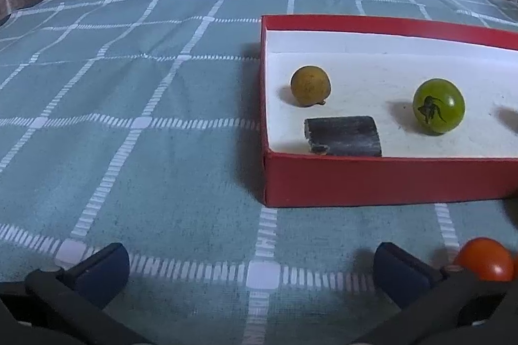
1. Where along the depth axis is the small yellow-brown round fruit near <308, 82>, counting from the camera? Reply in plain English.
The small yellow-brown round fruit near <308, 82> has a depth from the camera of 0.231 m.
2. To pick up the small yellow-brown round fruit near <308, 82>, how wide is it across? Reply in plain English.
The real-world width of the small yellow-brown round fruit near <308, 82> is close to 0.025 m.
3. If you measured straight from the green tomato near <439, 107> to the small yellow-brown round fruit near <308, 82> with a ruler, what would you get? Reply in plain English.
The distance separating the green tomato near <439, 107> and the small yellow-brown round fruit near <308, 82> is roughly 0.083 m.
